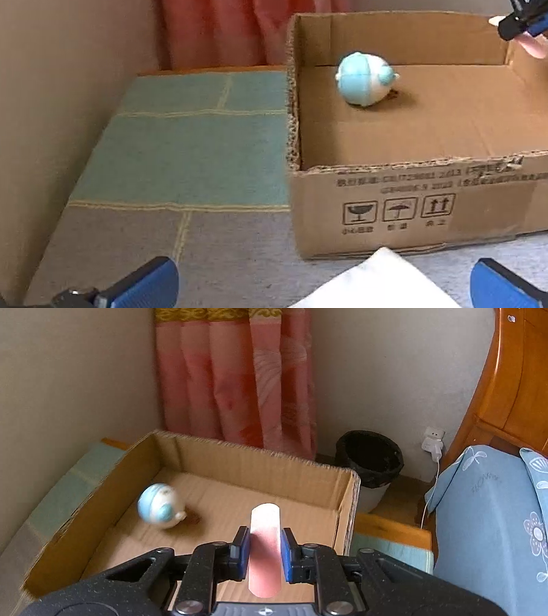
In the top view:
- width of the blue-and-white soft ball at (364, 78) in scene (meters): 0.051
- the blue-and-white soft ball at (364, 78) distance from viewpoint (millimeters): 378
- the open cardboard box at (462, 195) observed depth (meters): 0.263
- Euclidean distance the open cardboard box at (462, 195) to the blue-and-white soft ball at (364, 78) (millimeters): 154
